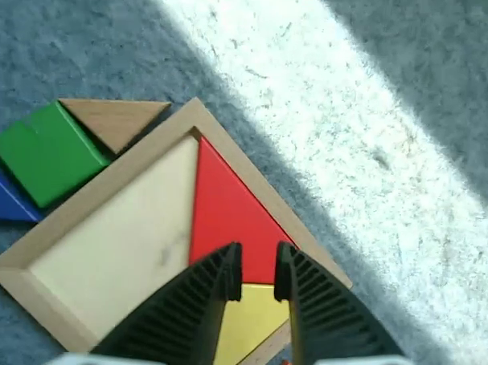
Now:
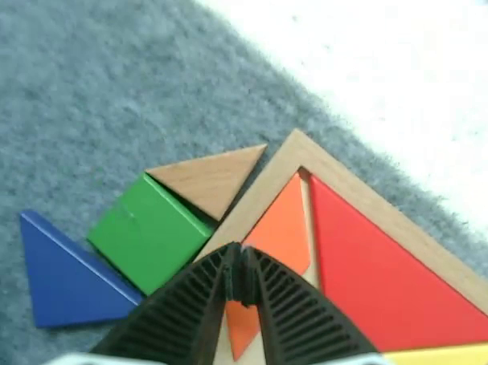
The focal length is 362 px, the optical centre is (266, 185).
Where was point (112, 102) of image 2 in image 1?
[40, 35]
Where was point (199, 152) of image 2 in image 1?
[111, 96]
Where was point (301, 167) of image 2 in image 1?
[194, 127]
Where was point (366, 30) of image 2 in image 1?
[266, 37]
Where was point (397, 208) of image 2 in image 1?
[265, 176]
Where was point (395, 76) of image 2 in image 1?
[281, 77]
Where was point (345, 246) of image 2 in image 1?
[218, 196]
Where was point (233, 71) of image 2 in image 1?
[155, 40]
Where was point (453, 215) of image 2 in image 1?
[307, 190]
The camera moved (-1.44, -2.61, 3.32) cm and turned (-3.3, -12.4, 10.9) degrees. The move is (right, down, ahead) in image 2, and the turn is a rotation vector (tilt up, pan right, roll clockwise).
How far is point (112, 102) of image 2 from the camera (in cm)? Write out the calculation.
Match in image 1: (40, 35)
Lens distortion: small
With the camera's turn undone = (40, 35) rotated by (3.3, 12.4, -10.9) degrees = (111, 63)
Parallax in y = 63 - 102 = -39 px
Pixels from centre = 63 - 185 = -122 px
Depth = (focal length × move down - pixels from centre × move ahead) / parallax = (362 × (-2.61) - (-122) × 3.32) / (-39) = (-944.82 - (-405.04)) / (-39) = -539.78 / (-39) = 13.8 cm
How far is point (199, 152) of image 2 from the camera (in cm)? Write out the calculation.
Match in image 1: (111, 96)
Lens distortion: small
With the camera's turn undone = (111, 96) rotated by (3.3, 12.4, -10.9) degrees = (181, 103)
Parallax in y = 103 - 152 = -49 px
Pixels from centre = 103 - 185 = -82 px
Depth = (focal length × move down - pixels from centre × move ahead) / parallax = (362 × (-2.61) - (-82) × 3.32) / (-49) = (-944.82 - (-272.24)) / (-49) = -672.58 / (-49) = 13.7 cm
